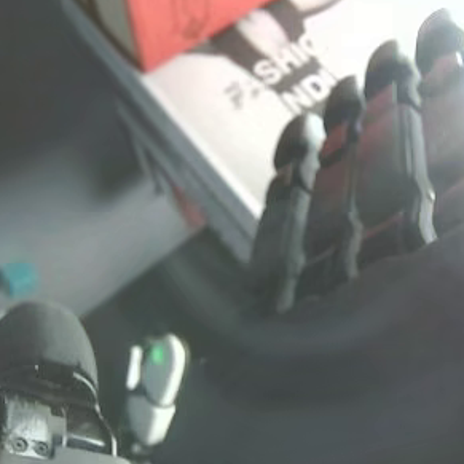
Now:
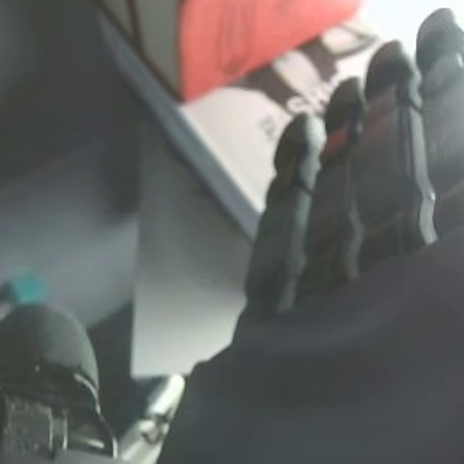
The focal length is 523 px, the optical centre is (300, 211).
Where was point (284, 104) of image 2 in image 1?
[251, 68]
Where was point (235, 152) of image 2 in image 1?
[201, 120]
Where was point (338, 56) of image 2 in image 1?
[306, 14]
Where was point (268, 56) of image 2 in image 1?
[230, 17]
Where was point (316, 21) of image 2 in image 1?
out of view
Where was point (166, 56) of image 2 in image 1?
[120, 22]
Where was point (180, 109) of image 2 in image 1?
[143, 78]
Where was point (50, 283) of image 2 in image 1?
[42, 267]
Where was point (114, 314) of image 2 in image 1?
[113, 295]
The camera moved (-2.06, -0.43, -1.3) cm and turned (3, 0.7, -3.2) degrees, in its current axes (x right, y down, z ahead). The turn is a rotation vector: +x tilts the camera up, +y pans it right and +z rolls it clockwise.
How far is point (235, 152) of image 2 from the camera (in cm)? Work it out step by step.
Same point in image 1: (201, 120)
Lens distortion: small
Without the rotation = (201, 120) rotated by (-3, -0.7, 3.2) degrees = (200, 142)
Shift in x = 200 − 235 = -35 px
Pixels from centre = 200 − 300 = -100 px
Depth = (focal length × move right − pixels from centre × move ahead) ÷ shift = (523 × (-2.06) − (-100) × (-1.3)) ÷ (-35) = (-1077.38 − 130) ÷ (-35) = -1207.38 ÷ (-35) = 34.5 cm
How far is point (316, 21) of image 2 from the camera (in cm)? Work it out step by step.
Same point in image 1: out of view, so can't triangulate
Depth by eye ≈ 37.4 cm
